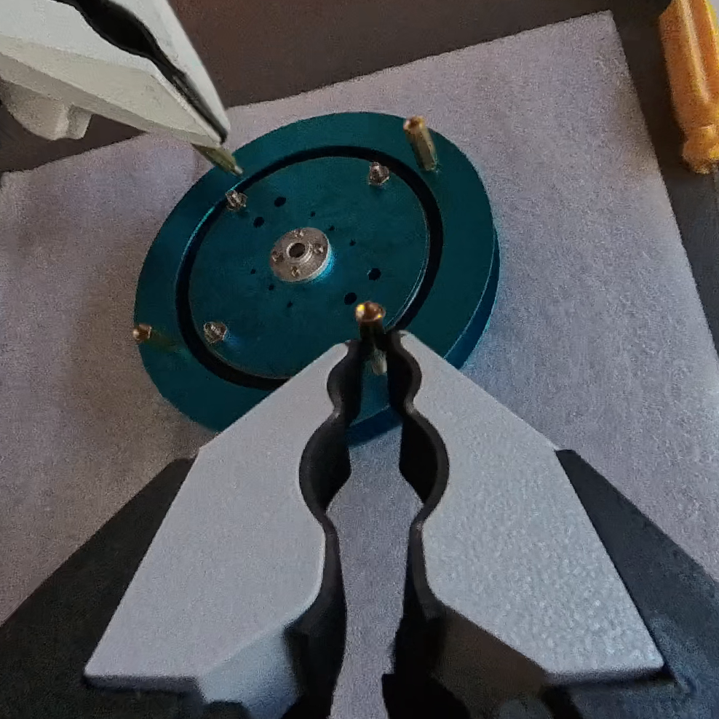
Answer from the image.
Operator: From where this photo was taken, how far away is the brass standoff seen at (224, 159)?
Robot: Close to 20.5 centimeters.
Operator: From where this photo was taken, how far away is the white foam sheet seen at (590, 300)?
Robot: Close to 17.9 centimeters.
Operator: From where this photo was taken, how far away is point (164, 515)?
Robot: Close to 8.5 centimeters.
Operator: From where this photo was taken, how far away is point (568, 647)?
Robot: Close to 6.4 centimeters.
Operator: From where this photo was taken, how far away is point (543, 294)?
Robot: Close to 18.5 centimeters.
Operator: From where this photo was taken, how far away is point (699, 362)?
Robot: Close to 16.2 centimeters.
